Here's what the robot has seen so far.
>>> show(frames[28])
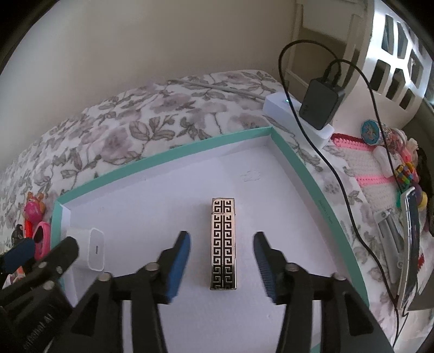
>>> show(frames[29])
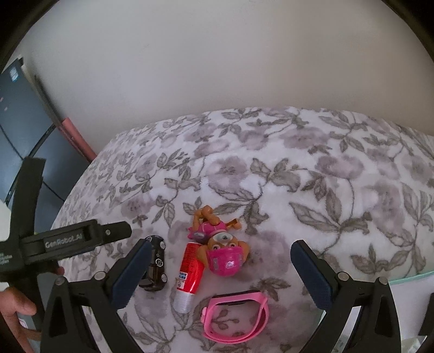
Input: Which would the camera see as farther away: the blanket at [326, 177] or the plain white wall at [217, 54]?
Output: plain white wall
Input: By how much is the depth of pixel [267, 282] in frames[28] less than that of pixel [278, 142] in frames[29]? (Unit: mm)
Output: 153
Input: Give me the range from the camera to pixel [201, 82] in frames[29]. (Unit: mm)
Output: 361
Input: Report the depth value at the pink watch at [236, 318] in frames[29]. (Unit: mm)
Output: 119
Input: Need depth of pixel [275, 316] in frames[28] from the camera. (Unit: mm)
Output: 109
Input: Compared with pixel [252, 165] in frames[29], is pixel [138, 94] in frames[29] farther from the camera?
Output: yes
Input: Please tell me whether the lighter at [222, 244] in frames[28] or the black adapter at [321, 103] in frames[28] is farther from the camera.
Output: black adapter
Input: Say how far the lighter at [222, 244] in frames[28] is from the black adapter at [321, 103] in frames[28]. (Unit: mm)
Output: 195
